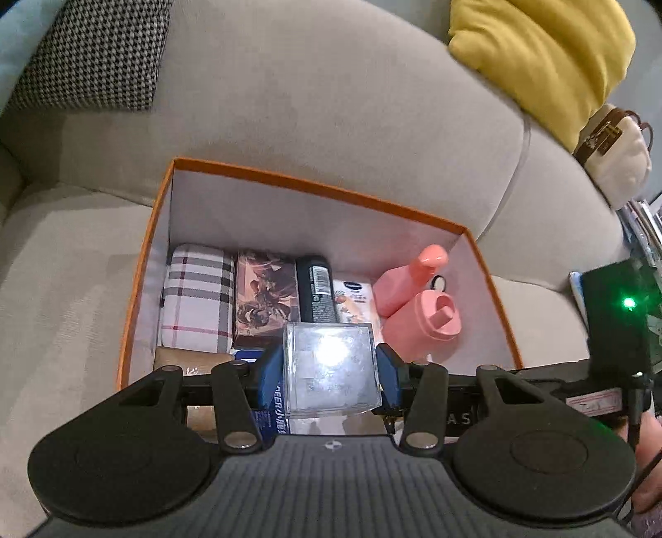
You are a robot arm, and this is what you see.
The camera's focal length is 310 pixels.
Could you estimate how far the spot at (520, 295) is from the camera?
A) 52.3cm
B) 26.4cm
A
Does the yellow cushion at (546, 54) appear closer to the camera than the orange box at (315, 186) in this picture?
A) Yes
B) No
B
Is the spot at (450, 153) or the plaid case at (197, 298) the nearer one?
A) the plaid case at (197, 298)
B) the spot at (450, 153)
A
Is the spot at (571, 233) or the dark picture box at (265, 298) the nearer one?
A) the spot at (571, 233)
B) the dark picture box at (265, 298)
B
the camera and the spot at (459, 89) more than 50cm apart?
A) Yes
B) No
B
Check: the spot at (85, 136) nearer than 40cm to camera?
A) Yes
B) No
A
Kindly provide the distance between the dark picture box at (265, 298) and the spot at (459, 89).
A) 73.0cm
B) 34.7cm
C) 50.3cm
B
distance from camera to the spot at (235, 215)?
A) 23.8cm
B) 46.6cm
A
